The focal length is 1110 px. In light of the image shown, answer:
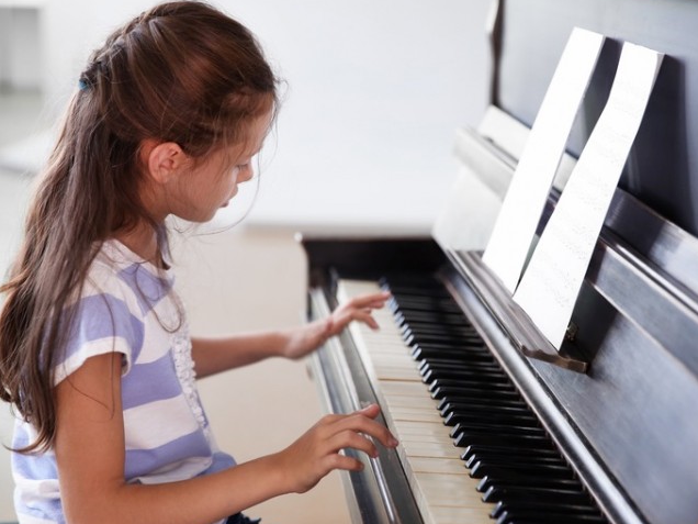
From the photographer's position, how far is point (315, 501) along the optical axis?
2833 mm

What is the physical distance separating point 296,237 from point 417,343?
575mm

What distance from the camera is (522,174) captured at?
5.26 feet

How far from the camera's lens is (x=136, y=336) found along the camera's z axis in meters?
1.34

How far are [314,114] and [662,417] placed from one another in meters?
4.11

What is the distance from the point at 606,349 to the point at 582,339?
0.08 metres

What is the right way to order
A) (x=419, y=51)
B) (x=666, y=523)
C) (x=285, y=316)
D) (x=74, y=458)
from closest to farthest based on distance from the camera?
(x=666, y=523) → (x=74, y=458) → (x=285, y=316) → (x=419, y=51)

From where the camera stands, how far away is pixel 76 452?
123 centimetres

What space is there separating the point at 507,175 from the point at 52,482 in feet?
2.76

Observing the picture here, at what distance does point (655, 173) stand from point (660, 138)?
42mm

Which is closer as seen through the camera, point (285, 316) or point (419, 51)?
point (285, 316)

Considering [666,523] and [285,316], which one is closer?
[666,523]

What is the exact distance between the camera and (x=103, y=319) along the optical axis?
1.28 m

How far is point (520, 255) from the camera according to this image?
1.52m

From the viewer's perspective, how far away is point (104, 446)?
4.04ft

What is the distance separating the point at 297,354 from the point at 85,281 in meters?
0.63

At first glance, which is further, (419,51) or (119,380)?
(419,51)

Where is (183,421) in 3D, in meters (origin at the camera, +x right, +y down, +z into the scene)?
(-0.21, 0.21, 1.44)

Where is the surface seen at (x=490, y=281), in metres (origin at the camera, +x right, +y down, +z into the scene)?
(0.20, 0.03, 1.59)

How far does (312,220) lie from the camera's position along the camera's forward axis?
5.22 m

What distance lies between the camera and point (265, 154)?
17.2ft

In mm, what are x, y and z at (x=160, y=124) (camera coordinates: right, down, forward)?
(-224, -163, 1317)

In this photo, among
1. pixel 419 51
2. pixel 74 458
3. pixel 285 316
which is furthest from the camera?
pixel 419 51
